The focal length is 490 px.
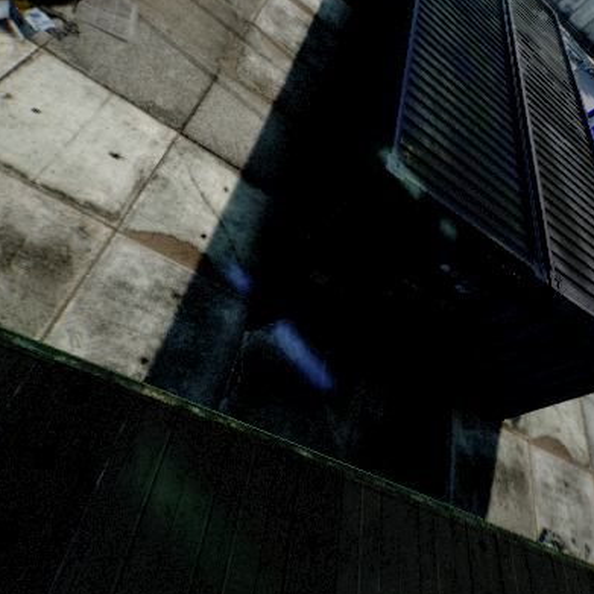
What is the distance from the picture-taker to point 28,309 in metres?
5.55

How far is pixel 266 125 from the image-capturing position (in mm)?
8727

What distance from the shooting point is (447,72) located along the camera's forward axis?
7.02 metres

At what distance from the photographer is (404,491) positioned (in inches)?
106

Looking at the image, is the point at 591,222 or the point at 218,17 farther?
the point at 218,17

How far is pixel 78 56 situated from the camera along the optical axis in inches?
283

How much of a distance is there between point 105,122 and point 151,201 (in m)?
1.33

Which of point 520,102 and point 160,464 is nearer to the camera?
point 160,464

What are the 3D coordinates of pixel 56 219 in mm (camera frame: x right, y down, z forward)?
(-2793, -952, 6090)

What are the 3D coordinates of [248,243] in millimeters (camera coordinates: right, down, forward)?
(-698, -829, 7412)

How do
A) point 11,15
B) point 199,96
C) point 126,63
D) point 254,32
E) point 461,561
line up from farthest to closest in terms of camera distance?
point 254,32
point 199,96
point 126,63
point 11,15
point 461,561

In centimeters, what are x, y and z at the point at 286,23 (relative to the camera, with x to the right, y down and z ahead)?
(-23, -616, 1049)

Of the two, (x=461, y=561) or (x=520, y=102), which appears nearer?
(x=461, y=561)

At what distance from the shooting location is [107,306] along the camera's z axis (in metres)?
5.98

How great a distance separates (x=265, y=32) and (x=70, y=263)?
677 centimetres

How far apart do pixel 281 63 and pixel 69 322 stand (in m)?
6.88

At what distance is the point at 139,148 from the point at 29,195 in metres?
1.65

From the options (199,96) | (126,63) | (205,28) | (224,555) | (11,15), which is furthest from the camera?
(205,28)

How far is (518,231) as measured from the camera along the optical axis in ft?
19.8

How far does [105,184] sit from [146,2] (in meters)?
4.08

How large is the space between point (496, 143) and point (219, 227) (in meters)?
4.35

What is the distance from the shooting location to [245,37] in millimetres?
9487

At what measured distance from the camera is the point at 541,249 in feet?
20.2
